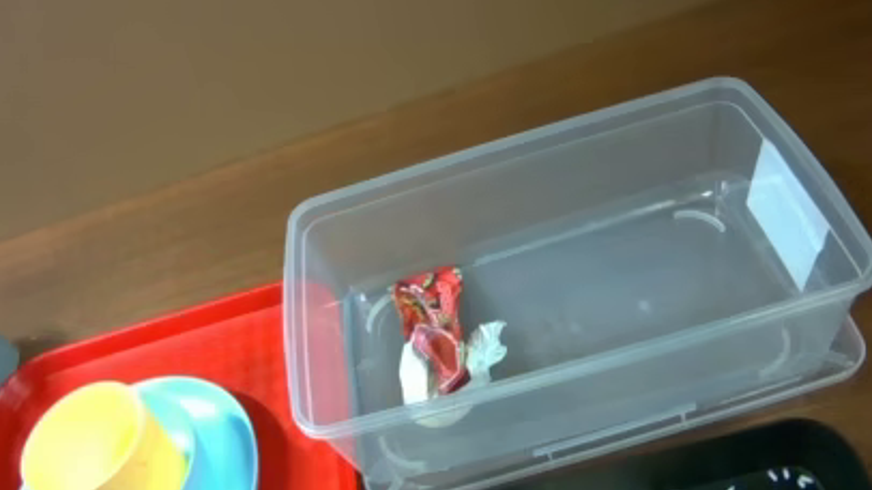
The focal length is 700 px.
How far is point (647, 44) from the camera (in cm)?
65.6
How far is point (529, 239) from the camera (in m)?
0.528
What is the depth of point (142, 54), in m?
0.603
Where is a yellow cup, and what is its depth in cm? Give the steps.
Position in the image: (104, 463)
Endpoints: (35, 426), (184, 475)
Apparent span = sqrt((184 - 35)^2 + (475 - 426)^2) = 157 px
Actual span: about 9.3 cm
Depth = focal length * actual span / apparent span = 700 * 9.3 / 157 = 41.5 cm
